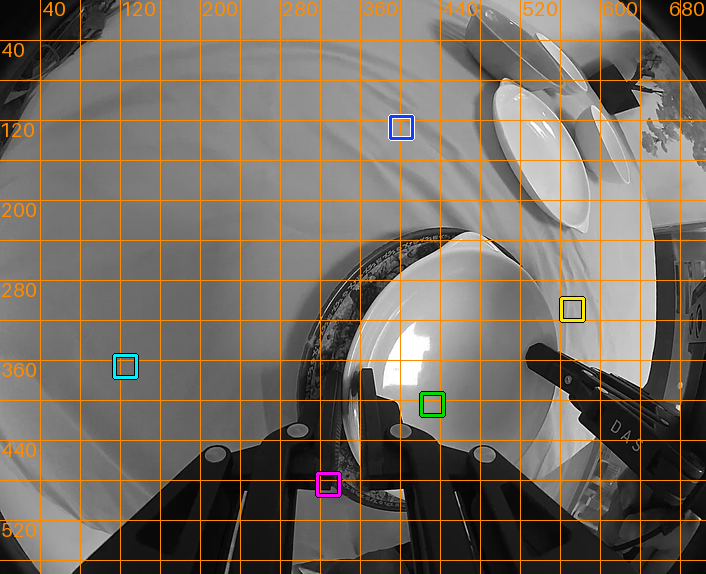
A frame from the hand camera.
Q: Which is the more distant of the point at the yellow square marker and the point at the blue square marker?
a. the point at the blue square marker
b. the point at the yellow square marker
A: b
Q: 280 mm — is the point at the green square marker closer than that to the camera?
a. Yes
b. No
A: a
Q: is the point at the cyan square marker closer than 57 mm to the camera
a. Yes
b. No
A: b
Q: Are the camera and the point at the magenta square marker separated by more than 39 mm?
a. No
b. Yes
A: b
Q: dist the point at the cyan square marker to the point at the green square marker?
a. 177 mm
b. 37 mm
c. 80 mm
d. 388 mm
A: a
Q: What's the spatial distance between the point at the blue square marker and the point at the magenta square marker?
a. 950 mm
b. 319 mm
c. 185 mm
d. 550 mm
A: c
